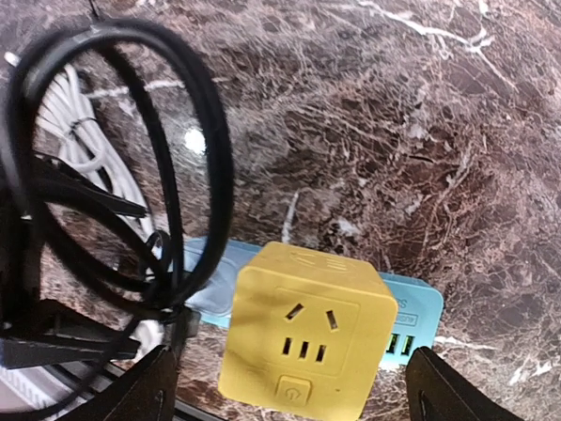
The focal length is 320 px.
If pixel size alone were used to judge real size, would that method underestimate or overestimate the yellow plug adapter relative to the blue power strip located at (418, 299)?
=> overestimate
Sliding the yellow plug adapter straight sideways in the image until it meets the blue power strip, which direction would it travel: left or right?
=> right
Of right or left, which half of the picture lacks the blue power strip?
=> left
